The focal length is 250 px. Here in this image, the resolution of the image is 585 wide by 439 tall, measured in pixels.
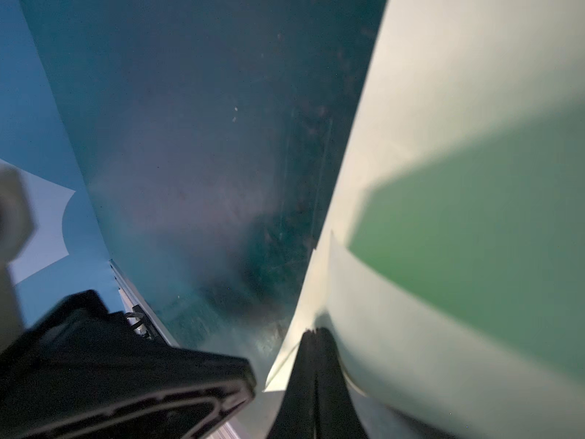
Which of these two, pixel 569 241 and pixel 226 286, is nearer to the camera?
pixel 569 241

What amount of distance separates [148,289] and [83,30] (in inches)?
10.31

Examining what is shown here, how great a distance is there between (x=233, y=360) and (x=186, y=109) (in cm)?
10.3

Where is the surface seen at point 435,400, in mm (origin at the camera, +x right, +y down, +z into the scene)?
(39, 46, 67)

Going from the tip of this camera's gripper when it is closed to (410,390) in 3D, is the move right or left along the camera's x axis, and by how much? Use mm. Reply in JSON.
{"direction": "right", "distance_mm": 28}

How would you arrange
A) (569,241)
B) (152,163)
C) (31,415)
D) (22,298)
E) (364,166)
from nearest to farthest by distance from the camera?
(569,241) → (364,166) → (31,415) → (152,163) → (22,298)

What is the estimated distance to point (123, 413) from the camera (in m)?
0.088

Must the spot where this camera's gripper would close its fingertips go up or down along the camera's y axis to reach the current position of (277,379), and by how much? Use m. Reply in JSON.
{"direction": "down", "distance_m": 0.036}

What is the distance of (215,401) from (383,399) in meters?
0.060

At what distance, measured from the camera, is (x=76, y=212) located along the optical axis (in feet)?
1.780

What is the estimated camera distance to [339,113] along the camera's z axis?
2.38 inches

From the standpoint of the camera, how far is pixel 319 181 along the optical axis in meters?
0.073

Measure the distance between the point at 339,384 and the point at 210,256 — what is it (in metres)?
0.106

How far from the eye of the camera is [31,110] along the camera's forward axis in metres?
0.466

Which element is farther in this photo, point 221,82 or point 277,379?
point 277,379

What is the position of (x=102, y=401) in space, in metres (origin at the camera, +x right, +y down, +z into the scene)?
(-0.058, 0.052, 0.083)

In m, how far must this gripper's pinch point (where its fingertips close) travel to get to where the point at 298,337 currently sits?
0.013

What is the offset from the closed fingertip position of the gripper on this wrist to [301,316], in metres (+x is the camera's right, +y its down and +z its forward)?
(-0.002, -0.008, 0.005)

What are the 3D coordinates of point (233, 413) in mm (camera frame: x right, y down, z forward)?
(-22, 69, 101)

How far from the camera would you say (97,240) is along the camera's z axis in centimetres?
57.9

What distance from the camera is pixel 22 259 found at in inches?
20.23

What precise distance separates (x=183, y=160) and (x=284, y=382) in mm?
122

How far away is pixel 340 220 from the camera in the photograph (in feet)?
0.234

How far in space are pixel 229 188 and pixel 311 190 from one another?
51 mm

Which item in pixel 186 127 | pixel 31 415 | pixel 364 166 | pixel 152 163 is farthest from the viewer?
pixel 152 163

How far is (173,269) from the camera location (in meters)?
0.218
